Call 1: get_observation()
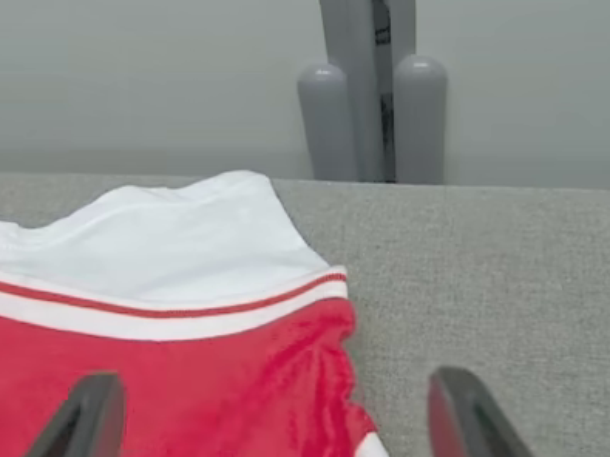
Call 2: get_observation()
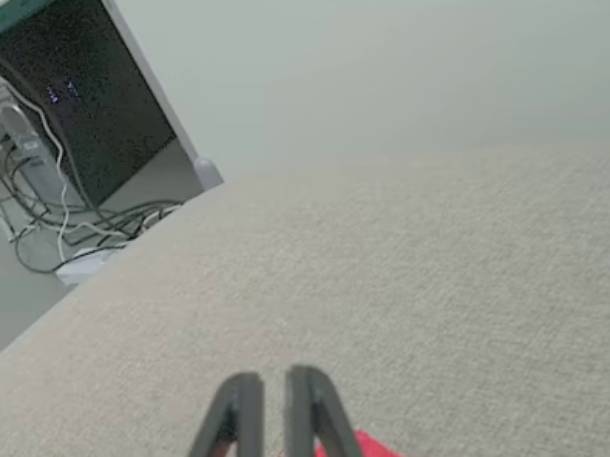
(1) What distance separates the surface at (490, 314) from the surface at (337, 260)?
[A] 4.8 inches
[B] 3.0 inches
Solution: [A]
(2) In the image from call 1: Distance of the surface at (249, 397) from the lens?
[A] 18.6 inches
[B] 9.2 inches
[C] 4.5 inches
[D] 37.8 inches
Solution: [B]
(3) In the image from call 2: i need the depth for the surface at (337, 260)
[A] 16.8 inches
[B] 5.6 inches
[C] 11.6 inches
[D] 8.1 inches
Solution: [A]
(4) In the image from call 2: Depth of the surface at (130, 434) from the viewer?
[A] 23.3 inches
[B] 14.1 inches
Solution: [B]
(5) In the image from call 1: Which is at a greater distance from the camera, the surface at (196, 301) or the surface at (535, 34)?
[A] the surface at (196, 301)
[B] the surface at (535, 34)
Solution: [B]
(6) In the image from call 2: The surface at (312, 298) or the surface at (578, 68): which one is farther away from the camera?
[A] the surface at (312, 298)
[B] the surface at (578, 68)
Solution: [B]
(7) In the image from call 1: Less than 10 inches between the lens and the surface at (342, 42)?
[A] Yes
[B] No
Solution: [B]
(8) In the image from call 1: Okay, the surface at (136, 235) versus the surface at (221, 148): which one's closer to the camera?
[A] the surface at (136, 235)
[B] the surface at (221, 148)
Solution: [A]
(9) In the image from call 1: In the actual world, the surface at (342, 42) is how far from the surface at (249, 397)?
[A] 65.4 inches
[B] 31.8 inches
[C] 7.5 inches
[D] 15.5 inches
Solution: [D]
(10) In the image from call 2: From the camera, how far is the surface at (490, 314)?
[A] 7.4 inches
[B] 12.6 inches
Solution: [B]
